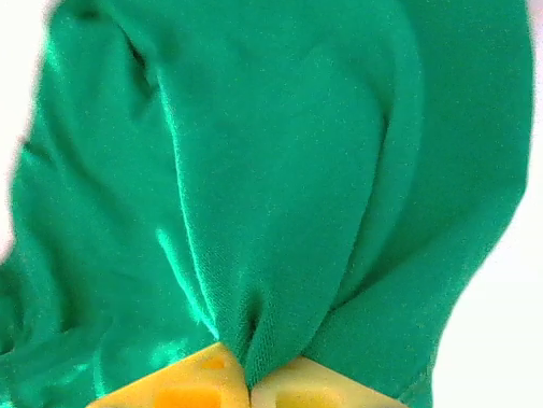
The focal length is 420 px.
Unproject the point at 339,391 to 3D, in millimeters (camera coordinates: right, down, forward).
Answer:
(11, 31, 71)

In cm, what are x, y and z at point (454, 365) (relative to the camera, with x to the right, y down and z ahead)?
(9.7, 8.6, 22.8)

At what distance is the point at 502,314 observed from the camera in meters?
0.220

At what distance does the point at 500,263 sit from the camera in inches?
8.76

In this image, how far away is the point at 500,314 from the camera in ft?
0.725

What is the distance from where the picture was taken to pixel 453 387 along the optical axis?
228mm

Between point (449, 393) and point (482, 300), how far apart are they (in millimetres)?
53

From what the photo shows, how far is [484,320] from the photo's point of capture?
0.224m

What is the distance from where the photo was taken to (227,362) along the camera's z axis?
8.0 cm

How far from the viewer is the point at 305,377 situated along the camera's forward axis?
7.5 centimetres

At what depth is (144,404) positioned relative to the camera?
2.53 inches

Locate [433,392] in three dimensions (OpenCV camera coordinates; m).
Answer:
(0.087, 0.101, 0.230)

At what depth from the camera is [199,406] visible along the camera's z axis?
71 mm
